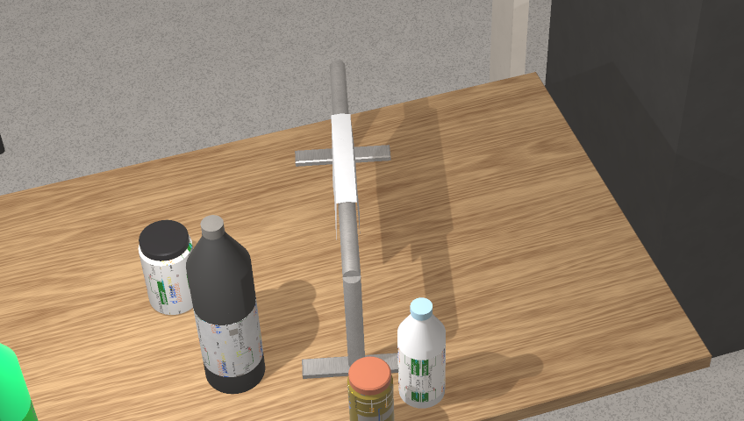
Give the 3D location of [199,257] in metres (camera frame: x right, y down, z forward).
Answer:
(-0.228, 0.062, 1.868)

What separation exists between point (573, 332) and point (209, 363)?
54.0 cm

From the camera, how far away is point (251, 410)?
79.39 inches

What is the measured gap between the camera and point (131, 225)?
89.80 inches

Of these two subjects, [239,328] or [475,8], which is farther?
[475,8]

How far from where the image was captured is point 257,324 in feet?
6.50

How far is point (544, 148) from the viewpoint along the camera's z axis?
2.38m

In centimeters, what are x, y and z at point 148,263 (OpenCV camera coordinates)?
(-32.7, 7.8, 206.5)

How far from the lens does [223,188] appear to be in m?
2.34

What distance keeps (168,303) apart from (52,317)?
18.4cm

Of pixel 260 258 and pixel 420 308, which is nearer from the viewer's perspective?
pixel 420 308

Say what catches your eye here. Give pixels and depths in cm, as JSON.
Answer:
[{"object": "jar", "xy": [166, 266], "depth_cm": 206.0}]

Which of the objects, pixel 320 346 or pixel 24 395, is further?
pixel 320 346

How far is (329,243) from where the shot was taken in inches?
88.23

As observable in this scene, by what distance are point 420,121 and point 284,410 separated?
643 mm

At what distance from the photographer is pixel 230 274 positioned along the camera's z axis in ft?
6.14

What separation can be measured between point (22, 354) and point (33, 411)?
0.844ft

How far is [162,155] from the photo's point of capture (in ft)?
12.12
